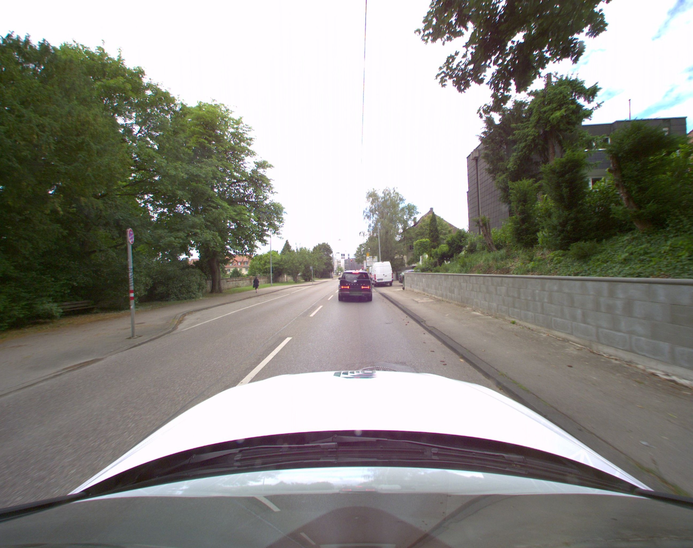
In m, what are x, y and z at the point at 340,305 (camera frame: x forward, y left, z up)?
(12.17, 0.51, -1.54)

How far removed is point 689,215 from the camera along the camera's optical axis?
604cm

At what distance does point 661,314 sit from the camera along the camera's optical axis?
11.2 feet

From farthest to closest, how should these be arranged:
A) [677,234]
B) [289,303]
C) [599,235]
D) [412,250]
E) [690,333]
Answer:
[412,250], [289,303], [599,235], [677,234], [690,333]

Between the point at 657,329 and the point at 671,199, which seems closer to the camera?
the point at 657,329

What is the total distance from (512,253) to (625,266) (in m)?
5.58

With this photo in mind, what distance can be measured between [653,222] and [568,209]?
2.07 meters

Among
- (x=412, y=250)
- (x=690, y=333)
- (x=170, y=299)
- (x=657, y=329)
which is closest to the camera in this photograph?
(x=690, y=333)

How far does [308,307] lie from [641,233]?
415 inches

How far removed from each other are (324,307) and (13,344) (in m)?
9.15

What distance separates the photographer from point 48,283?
1104 centimetres

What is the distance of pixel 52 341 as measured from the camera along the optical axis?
23.2ft

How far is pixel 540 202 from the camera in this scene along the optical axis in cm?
1039

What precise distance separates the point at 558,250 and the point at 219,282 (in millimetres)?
25003

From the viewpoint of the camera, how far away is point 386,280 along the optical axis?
2717cm

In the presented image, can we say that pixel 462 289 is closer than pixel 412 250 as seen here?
Yes

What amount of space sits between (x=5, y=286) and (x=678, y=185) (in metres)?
20.0

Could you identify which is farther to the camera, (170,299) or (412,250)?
(412,250)

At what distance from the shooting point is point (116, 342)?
668 centimetres

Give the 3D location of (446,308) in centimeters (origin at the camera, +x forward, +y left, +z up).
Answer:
(940, -344, -128)

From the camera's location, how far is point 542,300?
554 centimetres

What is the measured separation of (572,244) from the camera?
690 centimetres

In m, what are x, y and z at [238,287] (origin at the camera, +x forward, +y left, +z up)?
(33.23, 14.50, -1.92)
